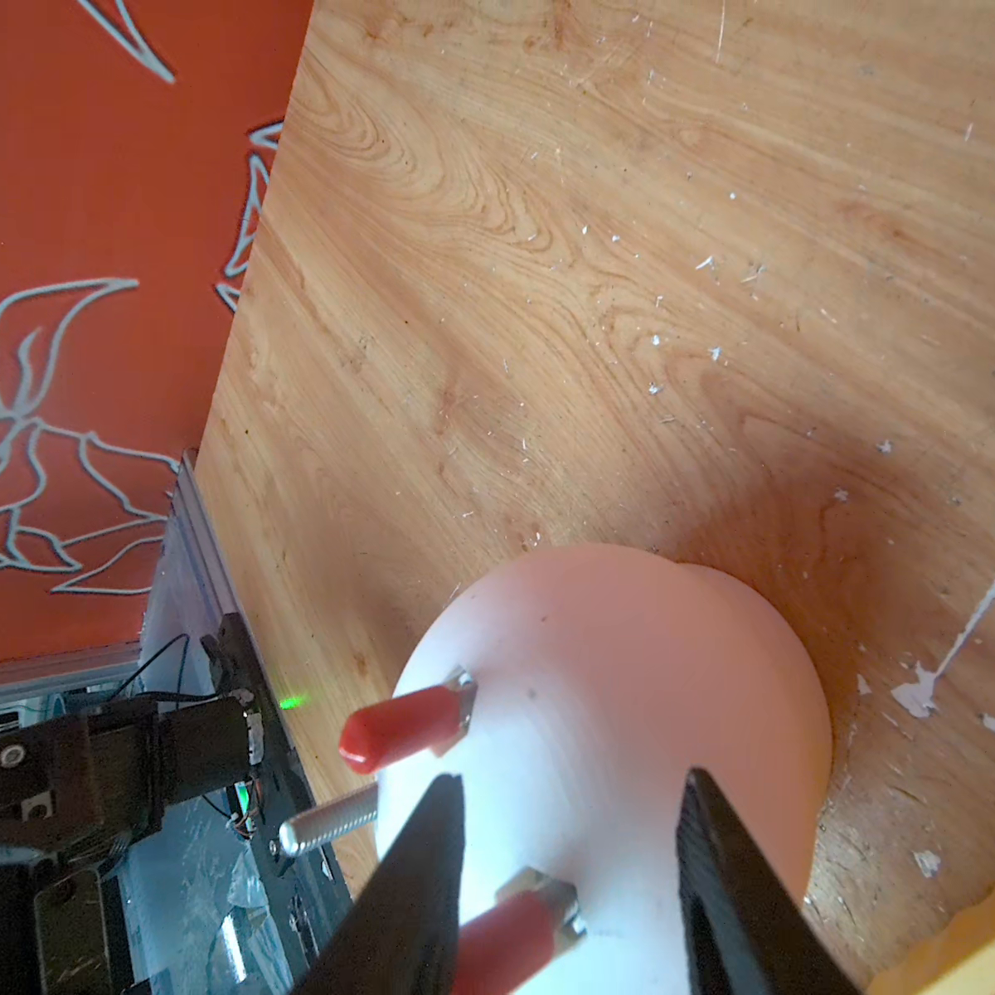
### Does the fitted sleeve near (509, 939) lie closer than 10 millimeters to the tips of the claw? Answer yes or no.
no

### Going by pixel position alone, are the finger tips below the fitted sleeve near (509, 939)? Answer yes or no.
no

